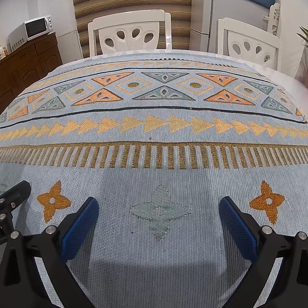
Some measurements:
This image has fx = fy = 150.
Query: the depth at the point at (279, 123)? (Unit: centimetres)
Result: 16.4 cm
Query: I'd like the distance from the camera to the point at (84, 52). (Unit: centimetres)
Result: 139.7 cm
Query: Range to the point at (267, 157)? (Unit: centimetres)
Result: 13.0 cm
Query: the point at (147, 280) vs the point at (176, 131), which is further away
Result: the point at (176, 131)
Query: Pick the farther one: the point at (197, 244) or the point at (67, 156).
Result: the point at (67, 156)
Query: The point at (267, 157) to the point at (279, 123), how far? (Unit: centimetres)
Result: 8.9 cm
